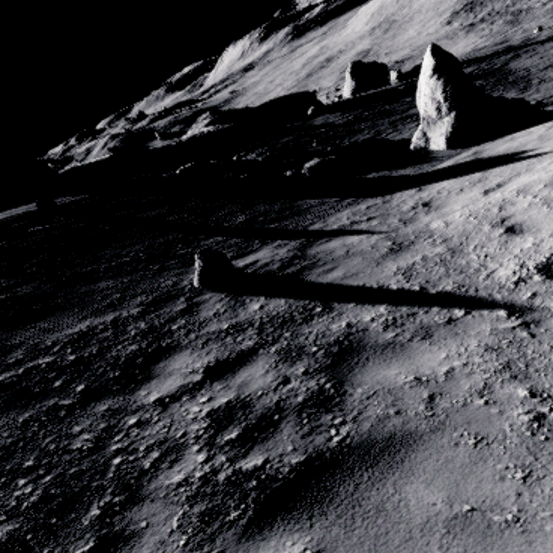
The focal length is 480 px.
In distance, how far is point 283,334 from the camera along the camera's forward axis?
5223mm

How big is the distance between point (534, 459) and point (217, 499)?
1.93 metres

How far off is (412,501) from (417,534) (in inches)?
9.5

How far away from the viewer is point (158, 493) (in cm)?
313

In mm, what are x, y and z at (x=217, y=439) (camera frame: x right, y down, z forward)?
(-469, 1297, 3622)

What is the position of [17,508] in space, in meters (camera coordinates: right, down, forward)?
(-1.92, 1.72, 3.14)

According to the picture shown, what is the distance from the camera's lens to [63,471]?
11.5 ft

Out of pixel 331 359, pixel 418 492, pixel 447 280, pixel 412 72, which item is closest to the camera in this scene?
pixel 418 492

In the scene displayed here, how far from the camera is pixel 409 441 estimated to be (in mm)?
3223

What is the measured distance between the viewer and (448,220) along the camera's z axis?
25.3ft

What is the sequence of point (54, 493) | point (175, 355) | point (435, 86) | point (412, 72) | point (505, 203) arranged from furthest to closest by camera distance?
point (412, 72) > point (435, 86) > point (505, 203) > point (175, 355) > point (54, 493)

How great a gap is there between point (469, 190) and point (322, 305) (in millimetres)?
4609

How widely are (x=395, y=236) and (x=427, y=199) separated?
7.09 feet

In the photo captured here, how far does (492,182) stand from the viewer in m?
8.98

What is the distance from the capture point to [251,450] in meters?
3.42

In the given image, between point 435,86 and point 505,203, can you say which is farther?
point 435,86

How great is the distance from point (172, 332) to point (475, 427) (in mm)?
3719

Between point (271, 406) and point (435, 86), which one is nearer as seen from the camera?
point (271, 406)

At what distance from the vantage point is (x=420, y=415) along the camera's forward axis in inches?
137

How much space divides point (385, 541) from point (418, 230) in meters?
5.86

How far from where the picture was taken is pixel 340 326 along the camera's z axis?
5.13 m

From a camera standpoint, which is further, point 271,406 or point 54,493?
point 271,406

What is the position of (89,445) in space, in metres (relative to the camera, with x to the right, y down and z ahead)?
(-1.61, 1.46, 3.81)
